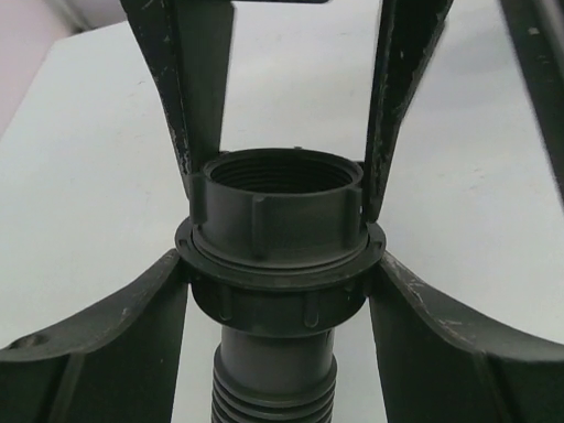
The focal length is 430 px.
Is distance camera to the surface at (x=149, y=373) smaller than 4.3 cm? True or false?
False
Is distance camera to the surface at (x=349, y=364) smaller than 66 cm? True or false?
True
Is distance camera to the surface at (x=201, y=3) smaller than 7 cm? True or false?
False
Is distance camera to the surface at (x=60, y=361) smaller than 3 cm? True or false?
False
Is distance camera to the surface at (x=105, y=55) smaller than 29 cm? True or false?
False
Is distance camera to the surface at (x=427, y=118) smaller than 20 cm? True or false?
False
